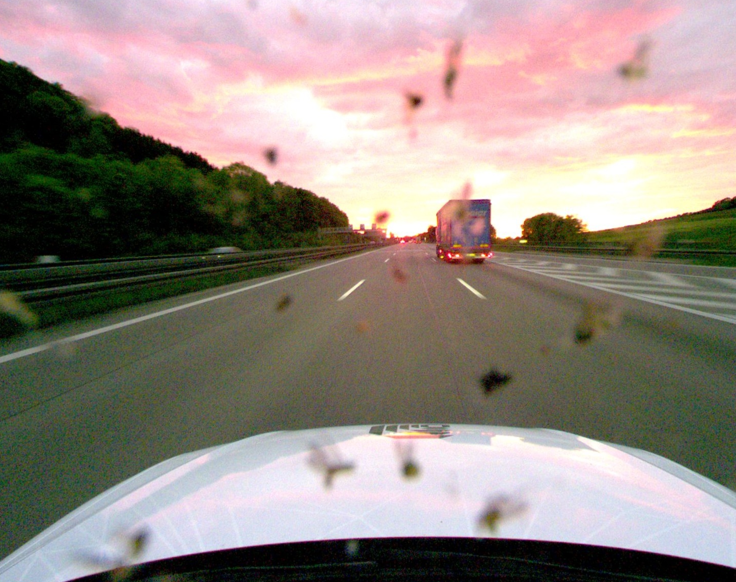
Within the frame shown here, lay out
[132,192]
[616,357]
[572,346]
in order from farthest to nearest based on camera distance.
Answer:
[132,192]
[572,346]
[616,357]

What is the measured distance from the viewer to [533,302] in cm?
1133

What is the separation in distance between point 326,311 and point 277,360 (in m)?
4.38

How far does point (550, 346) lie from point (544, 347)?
0.11 m

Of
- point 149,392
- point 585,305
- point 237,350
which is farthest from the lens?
point 585,305

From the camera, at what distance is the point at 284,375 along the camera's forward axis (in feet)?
19.1

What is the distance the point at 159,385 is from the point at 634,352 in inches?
225

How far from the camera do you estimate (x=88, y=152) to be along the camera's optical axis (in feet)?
267

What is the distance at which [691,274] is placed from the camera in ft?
57.4

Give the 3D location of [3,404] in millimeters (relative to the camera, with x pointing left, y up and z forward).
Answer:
(3458, -1044, 5146)

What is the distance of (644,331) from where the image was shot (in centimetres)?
765

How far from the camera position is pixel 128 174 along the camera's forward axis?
72.2 meters

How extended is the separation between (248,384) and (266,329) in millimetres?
3381

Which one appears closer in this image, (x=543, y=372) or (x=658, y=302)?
(x=543, y=372)

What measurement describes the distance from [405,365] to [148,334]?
16.1ft

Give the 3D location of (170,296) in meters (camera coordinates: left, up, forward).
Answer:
(5.89, -0.11, 15.49)

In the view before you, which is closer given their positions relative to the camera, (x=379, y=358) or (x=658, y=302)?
(x=379, y=358)

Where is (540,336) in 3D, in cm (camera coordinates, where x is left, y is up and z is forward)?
(-265, -67, 749)

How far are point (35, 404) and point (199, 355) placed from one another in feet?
6.82

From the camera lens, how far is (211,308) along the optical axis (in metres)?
12.0

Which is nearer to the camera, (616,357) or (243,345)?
(616,357)

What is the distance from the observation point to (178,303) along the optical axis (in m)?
13.4

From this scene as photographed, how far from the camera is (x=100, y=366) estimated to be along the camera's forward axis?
6.63 metres
